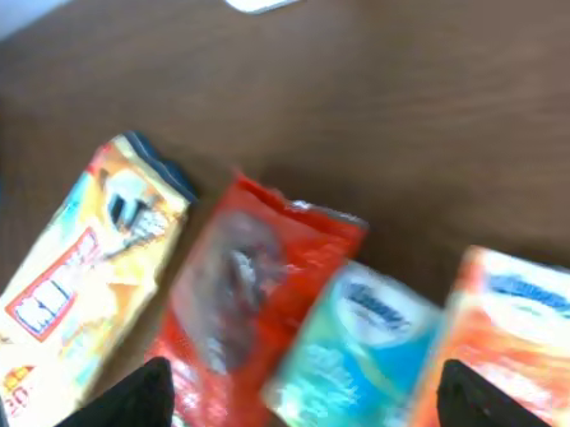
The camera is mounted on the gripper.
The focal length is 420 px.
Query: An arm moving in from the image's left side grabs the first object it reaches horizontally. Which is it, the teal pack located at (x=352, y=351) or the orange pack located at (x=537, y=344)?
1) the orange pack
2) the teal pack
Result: 2
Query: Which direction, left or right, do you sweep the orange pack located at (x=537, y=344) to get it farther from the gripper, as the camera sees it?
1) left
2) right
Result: 2
